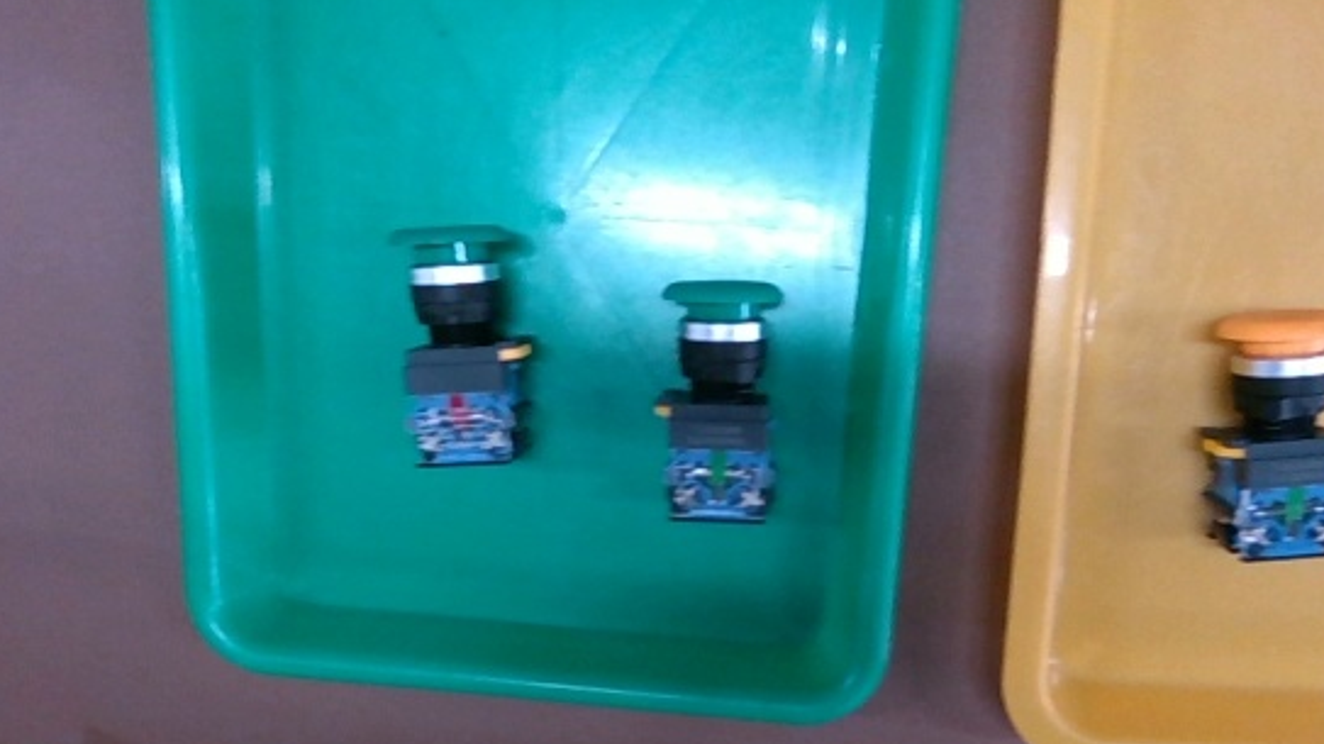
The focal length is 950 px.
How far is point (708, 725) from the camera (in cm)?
36.1
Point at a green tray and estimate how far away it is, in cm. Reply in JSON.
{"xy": [669, 103], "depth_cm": 31.4}
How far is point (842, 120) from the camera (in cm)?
31.1
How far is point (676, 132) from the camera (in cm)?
31.6
